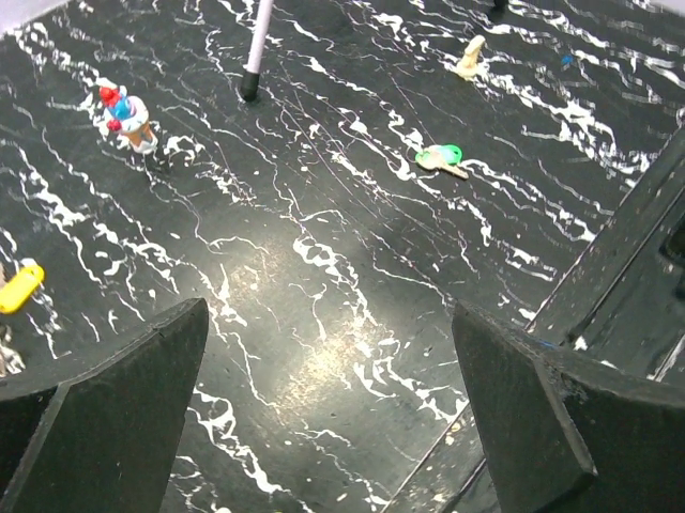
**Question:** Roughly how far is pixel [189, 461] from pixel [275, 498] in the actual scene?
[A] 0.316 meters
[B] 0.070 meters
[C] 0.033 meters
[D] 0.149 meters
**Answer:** [B] 0.070 meters

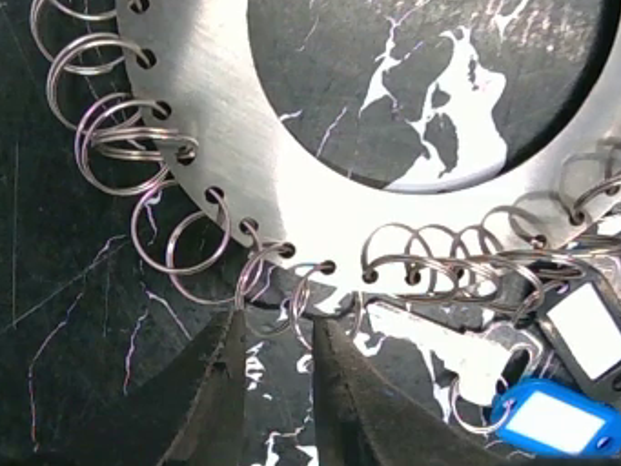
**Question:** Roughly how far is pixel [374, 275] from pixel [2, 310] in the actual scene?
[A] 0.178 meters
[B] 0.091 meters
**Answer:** [B] 0.091 meters

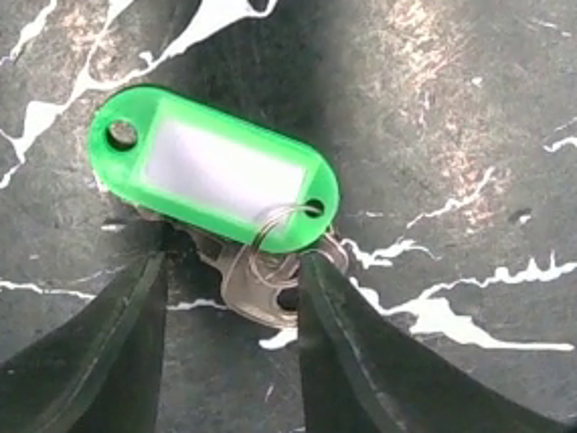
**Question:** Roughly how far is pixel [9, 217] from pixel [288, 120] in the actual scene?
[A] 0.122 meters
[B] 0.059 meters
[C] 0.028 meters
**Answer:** [B] 0.059 meters

